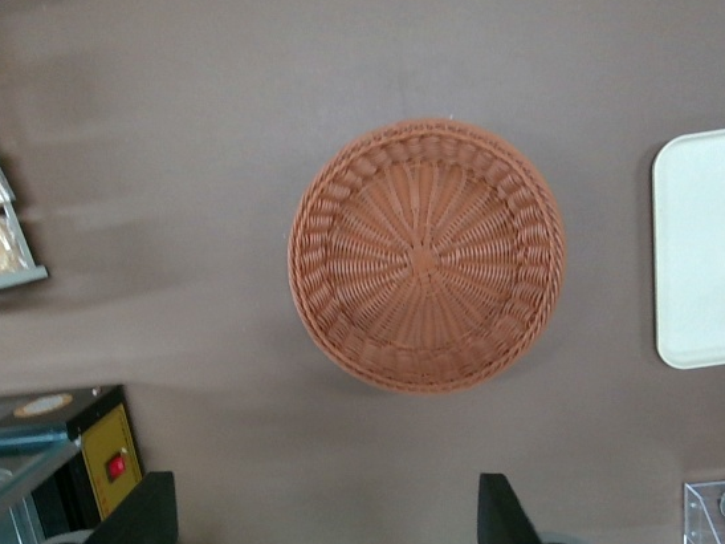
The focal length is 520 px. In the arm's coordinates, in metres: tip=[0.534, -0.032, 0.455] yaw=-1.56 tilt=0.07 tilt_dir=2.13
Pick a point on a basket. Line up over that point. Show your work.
Basket: pixel (426, 242)
Going straight down, the gripper lands at: (378, 284)
Error right in the image ≈ 0.055 m
Error up in the image ≈ 0.049 m
Image right, in the arm's axes = (cos(yaw), sin(yaw)) = (cos(-1.56), sin(-1.56)) = (0.011, -1.000)
Image up, in the arm's axes = (-sin(yaw), cos(yaw)) = (1.000, 0.011)
Move = error right · image right + error up · image up = 0.055 · (0.011, -1.000) + 0.049 · (1.000, 0.011) = (0.050, -0.054) m
Goal = tip + move = (0.534, -0.032) + (0.050, -0.054) = (0.584, -0.086) m
Distance to move = √(0.050² + (-0.054)²) = 0.074 m
Lined up to begin with (within 0.02 m)? 0.074 ≥ 0.02, so no
